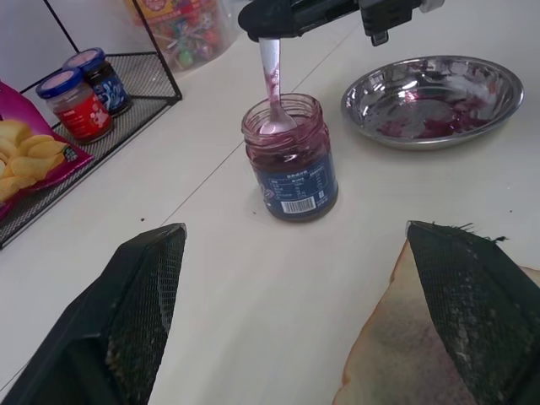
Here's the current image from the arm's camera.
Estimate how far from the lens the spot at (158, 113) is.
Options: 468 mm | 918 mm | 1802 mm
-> 468 mm
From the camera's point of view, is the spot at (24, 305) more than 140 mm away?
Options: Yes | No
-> Yes
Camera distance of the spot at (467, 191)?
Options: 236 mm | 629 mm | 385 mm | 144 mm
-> 236 mm
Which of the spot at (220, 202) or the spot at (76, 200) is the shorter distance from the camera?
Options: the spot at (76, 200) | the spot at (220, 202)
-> the spot at (220, 202)
